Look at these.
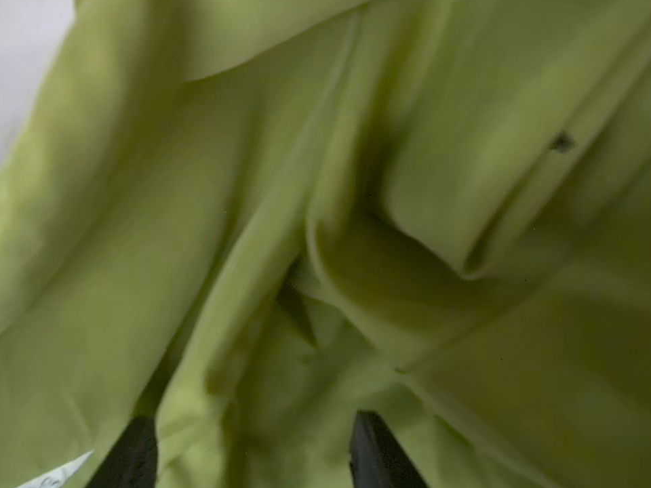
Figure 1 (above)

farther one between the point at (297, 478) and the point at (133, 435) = the point at (297, 478)
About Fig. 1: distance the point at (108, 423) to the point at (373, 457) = 11.5 cm
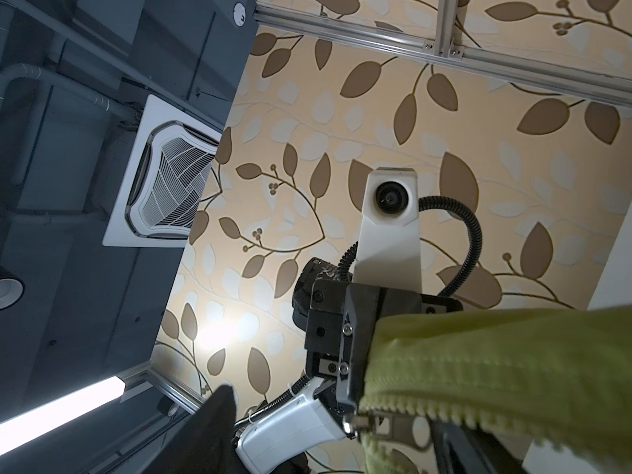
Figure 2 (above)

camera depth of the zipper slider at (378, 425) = 10.7 cm
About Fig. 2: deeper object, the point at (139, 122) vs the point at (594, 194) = the point at (139, 122)
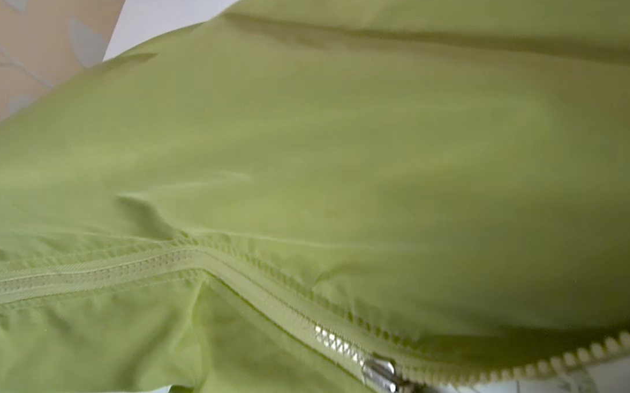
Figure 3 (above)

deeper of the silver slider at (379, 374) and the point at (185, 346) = the point at (185, 346)
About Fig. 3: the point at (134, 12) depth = 49.5 cm
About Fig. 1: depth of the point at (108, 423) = 15.9 cm
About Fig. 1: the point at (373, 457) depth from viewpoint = 8.5 cm
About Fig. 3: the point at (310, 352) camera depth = 17.8 cm
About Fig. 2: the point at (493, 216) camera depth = 60.5 cm
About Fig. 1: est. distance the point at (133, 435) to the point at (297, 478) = 8.5 cm
